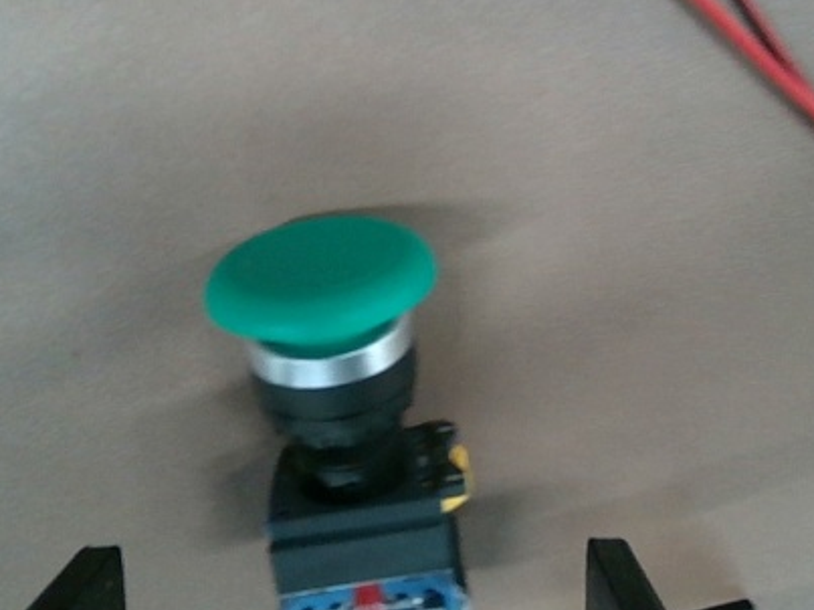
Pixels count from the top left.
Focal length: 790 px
Prompt: Before I do anything, I need to know how wide the green button is. In m, please.
Response: 0.038 m

Prompt: Distance of the green button from the lens, in m?
Response: 0.127 m

